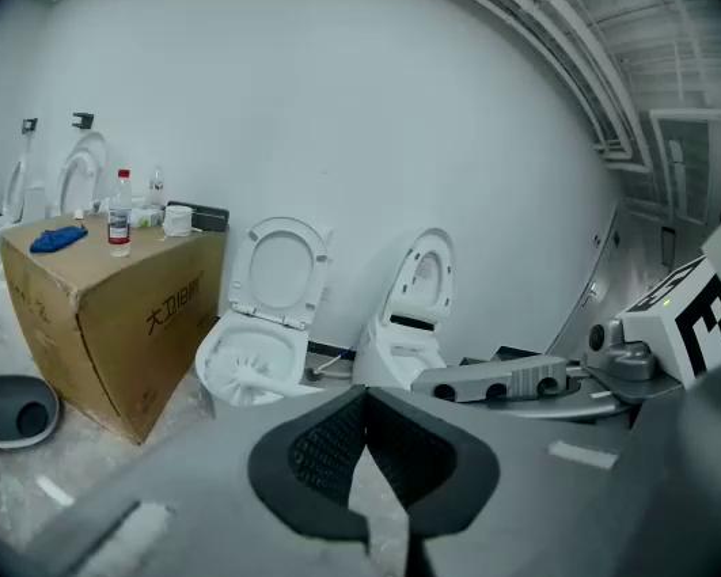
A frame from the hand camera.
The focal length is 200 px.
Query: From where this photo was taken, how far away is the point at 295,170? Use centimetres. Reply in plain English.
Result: The distance between the lens and the point at 295,170 is 86.1 centimetres.
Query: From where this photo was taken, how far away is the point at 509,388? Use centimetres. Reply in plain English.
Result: The distance between the lens and the point at 509,388 is 9.3 centimetres.
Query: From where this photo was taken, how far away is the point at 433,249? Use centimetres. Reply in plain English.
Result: The distance between the lens and the point at 433,249 is 101.7 centimetres.
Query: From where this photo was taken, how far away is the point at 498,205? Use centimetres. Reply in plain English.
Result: The distance between the lens and the point at 498,205 is 108.1 centimetres.
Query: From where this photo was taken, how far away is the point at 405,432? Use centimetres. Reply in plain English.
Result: The distance between the lens and the point at 405,432 is 7.3 centimetres.
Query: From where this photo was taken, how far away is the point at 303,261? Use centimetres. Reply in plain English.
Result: The distance between the lens and the point at 303,261 is 75.2 centimetres.
